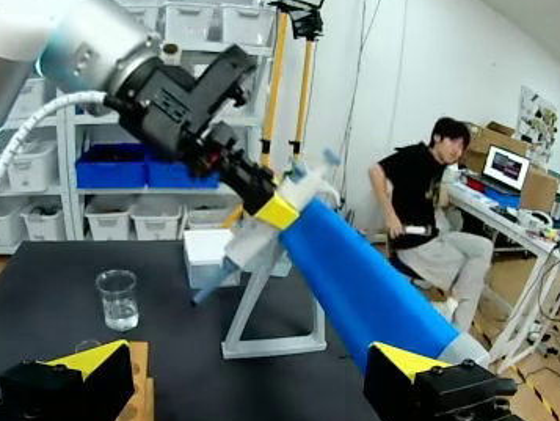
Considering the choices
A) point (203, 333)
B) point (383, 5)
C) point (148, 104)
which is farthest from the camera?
point (383, 5)

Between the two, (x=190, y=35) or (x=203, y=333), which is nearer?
(x=203, y=333)

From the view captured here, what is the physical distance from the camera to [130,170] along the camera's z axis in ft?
5.557

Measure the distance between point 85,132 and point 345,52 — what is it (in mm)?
2037

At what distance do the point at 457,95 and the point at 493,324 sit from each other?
2.182m

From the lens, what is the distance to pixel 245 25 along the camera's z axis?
1645 mm

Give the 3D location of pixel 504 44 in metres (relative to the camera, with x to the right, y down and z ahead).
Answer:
(2.603, -1.916, 2.796)

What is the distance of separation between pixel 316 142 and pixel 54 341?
2.391 metres

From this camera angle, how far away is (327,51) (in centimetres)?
234.3

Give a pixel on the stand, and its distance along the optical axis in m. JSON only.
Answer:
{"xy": [361, 280], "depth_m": 0.240}

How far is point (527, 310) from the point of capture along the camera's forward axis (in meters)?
1.363

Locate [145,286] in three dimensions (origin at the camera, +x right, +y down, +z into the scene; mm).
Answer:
(-260, 146, 592)

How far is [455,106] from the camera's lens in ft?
9.428

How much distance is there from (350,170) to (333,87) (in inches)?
28.33

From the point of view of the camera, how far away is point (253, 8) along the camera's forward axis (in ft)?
5.233

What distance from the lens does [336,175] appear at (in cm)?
274.9

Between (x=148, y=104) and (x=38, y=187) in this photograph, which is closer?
(x=148, y=104)

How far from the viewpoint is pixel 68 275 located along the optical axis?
1.872 feet
